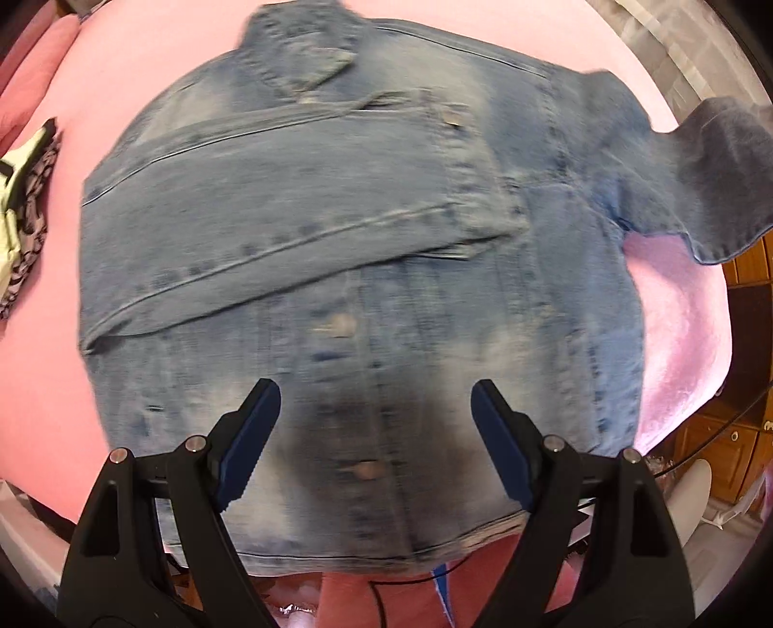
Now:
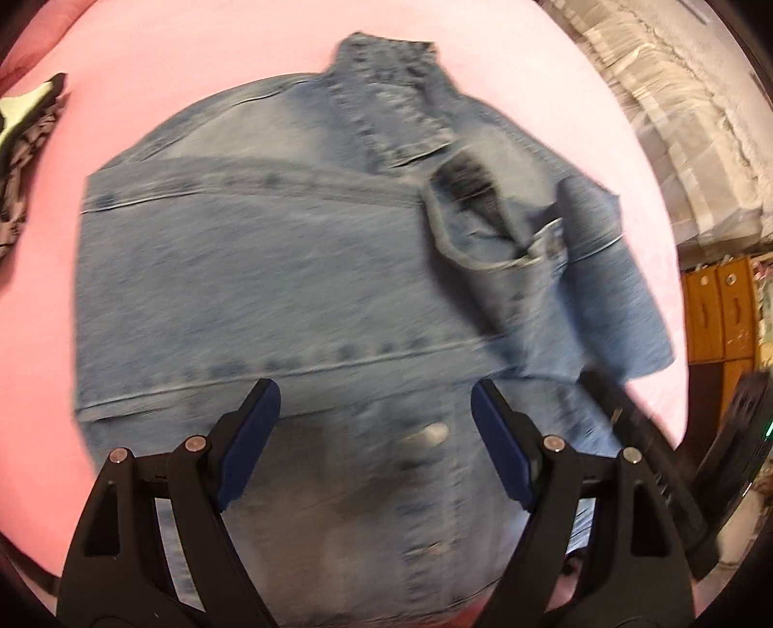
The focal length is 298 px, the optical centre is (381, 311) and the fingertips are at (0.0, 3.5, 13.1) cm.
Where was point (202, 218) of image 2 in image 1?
[151, 180]
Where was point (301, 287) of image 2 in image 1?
[219, 206]
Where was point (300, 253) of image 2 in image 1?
[217, 181]
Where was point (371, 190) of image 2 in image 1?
[271, 119]
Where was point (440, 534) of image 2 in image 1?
[372, 450]
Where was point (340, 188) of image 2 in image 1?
[246, 126]
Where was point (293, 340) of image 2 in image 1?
[211, 247]
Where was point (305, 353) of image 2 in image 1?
[217, 257]
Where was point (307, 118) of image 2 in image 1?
[222, 85]
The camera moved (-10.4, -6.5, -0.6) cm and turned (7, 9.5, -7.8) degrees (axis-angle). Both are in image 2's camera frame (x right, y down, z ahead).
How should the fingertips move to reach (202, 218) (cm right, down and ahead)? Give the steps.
Same point in image 1: (151, 180)
Lens distortion: too large to triangulate
Depth by eye ~ 19.0 cm
Right of the camera ~ -13.8 cm
Down from the camera ~ -7.1 cm
From the fingertips = (right, down, depth) - fingertips = (-13.8, -7.1, 19.0) - (0.0, 3.5, 13.1) = (-13.8, -10.6, 5.9) cm
Is that point where the fingertips would close? no
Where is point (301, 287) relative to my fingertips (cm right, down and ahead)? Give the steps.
Same point in image 1: (219, 206)
Lens distortion: too large to triangulate
Depth by eye ~ 19.6 cm
Right of the camera ~ -5.5 cm
Down from the camera ~ -1.6 cm
From the fingertips = (right, down, depth) - fingertips = (-5.5, -1.6, 19.6) - (0.0, 3.5, 13.1) = (-5.5, -5.1, 6.5) cm
Is that point where the fingertips would close? no
